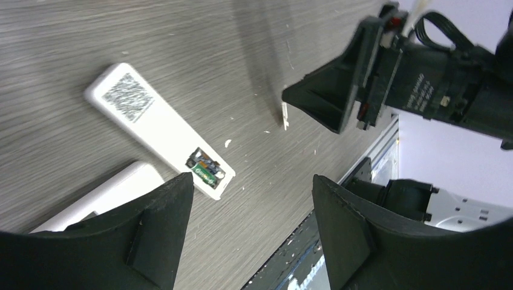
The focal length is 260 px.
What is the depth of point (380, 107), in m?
0.221
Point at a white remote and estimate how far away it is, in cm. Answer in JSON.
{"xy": [120, 93], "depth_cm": 18.4}
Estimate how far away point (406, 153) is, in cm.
73.5
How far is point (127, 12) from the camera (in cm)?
19.8
